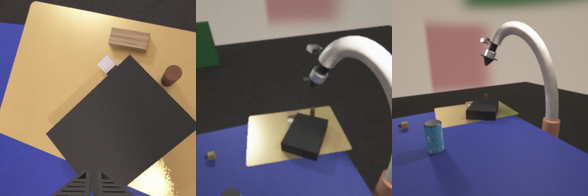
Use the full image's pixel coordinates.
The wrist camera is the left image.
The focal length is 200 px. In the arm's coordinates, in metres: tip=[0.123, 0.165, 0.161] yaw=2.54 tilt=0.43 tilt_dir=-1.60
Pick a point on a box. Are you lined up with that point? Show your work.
Box: pixel (121, 126)
Going straight down, the gripper lands at: (126, 132)
Gap right in the picture ~ -0.008 m
Gap up in the picture ~ 0.010 m
Picture right, in the arm's axes = (cos(yaw), sin(yaw)) = (cos(2.54), sin(2.54)) = (-0.824, 0.566)
Picture up, in the arm's axes = (-sin(yaw), cos(yaw)) = (-0.566, -0.824)
Move = gap right * picture right + gap up * picture up = -0.008 * (-0.824, 0.566) + 0.010 * (-0.566, -0.824) = (0.001, -0.013) m
Goal = tip + move = (0.123, 0.165) + (0.001, -0.013) = (0.124, 0.152) m
Distance to move = sqrt(0.001**2 + (-0.013)**2) = 0.013 m
Lined up (within 0.02 m)? 0.013 < 0.02, so yes
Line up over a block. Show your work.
Block: pixel (107, 65)
Going straight down, the gripper lands at: (126, 132)
Gap right in the picture ~ -0.041 m
Gap up in the picture ~ 0.133 m
Picture right, in the arm's axes = (cos(yaw), sin(yaw)) = (cos(2.54), sin(2.54)) = (-0.824, 0.566)
Picture up, in the arm's axes = (-sin(yaw), cos(yaw)) = (-0.566, -0.824)
Move = gap right * picture right + gap up * picture up = -0.041 * (-0.824, 0.566) + 0.133 * (-0.566, -0.824) = (-0.041, -0.133) m
Goal = tip + move = (0.123, 0.165) + (-0.041, -0.133) = (0.082, 0.032) m
Distance to move = sqrt((-0.041)**2 + (-0.133)**2) = 0.139 m
Already lined up (within 0.02 m)? 0.139 >= 0.02, so no
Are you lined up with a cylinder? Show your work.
Cylinder: pixel (170, 75)
Going straight down, the gripper lands at: (126, 132)
Gap right in the picture ~ 0.075 m
Gap up in the picture ~ 0.098 m
Picture right, in the arm's axes = (cos(yaw), sin(yaw)) = (cos(2.54), sin(2.54)) = (-0.824, 0.566)
Picture up, in the arm's axes = (-sin(yaw), cos(yaw)) = (-0.566, -0.824)
Move = gap right * picture right + gap up * picture up = 0.075 * (-0.824, 0.566) + 0.098 * (-0.566, -0.824) = (-0.117, -0.038) m
Goal = tip + move = (0.123, 0.165) + (-0.117, -0.038) = (0.006, 0.127) m
Distance to move = sqrt((-0.117)**2 + (-0.038)**2) = 0.123 m
Lined up (within 0.02 m)? 0.123 >= 0.02, so no
